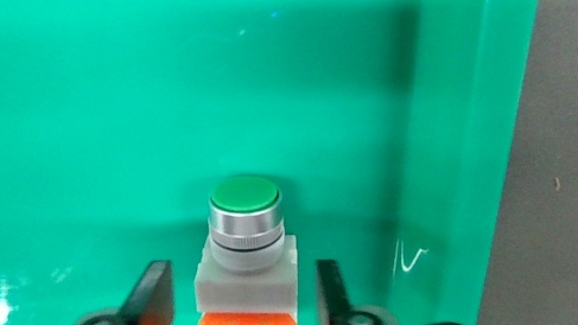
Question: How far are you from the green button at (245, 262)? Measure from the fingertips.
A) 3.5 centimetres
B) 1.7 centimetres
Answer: B)

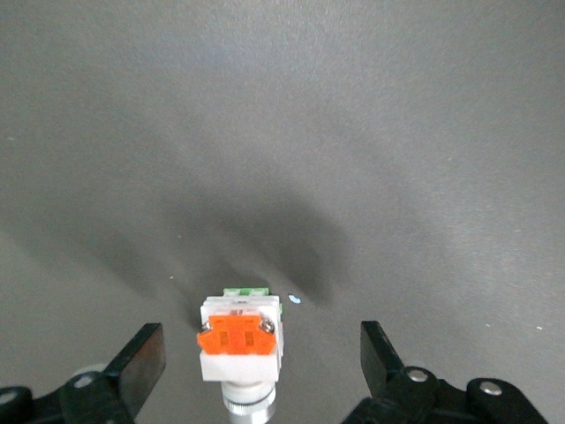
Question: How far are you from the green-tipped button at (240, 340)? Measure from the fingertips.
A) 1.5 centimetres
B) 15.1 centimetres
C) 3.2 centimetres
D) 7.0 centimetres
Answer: A)

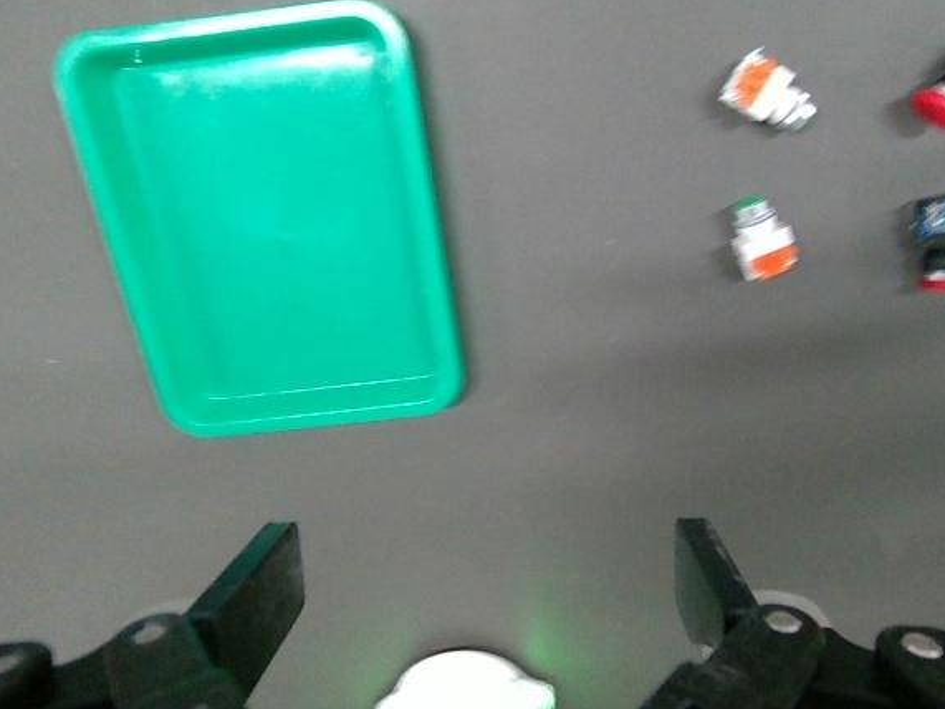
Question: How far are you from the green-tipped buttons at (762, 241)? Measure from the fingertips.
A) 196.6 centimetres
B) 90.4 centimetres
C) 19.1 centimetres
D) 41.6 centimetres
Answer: D)

